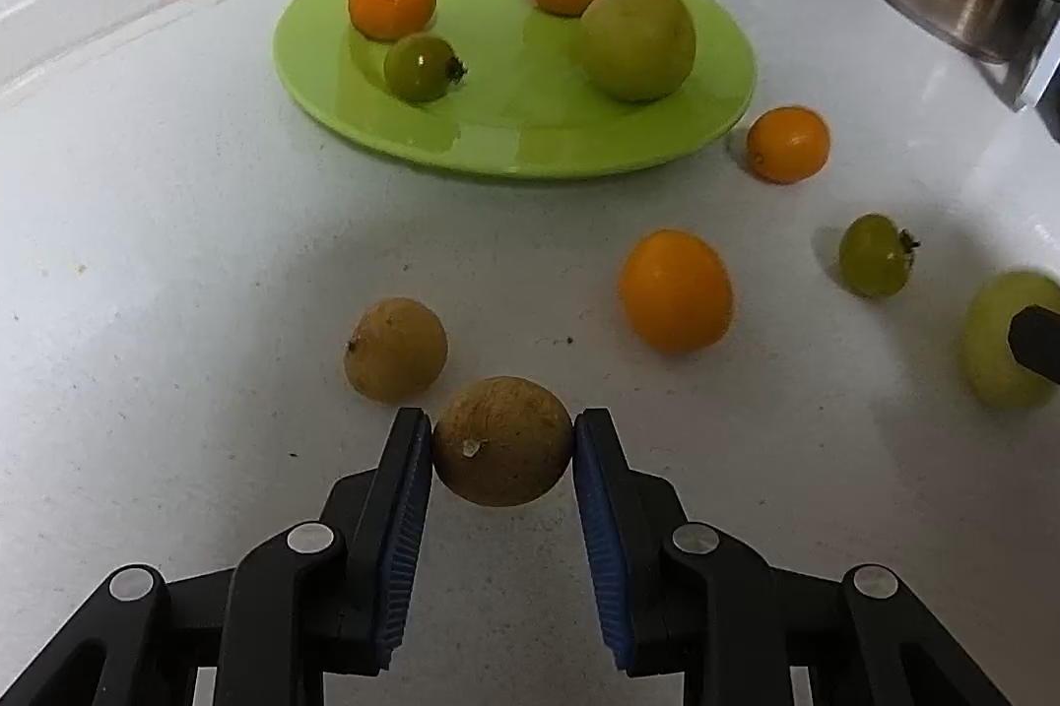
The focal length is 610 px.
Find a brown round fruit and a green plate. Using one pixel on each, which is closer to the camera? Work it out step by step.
Brown round fruit: at (505, 436), depth: about 11.1 cm
Green plate: at (521, 116), depth: about 23.5 cm
Depths: 11.1 < 23.5
Answer: brown round fruit
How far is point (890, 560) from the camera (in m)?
0.135
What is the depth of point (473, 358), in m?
0.173
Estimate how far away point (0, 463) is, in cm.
13.6
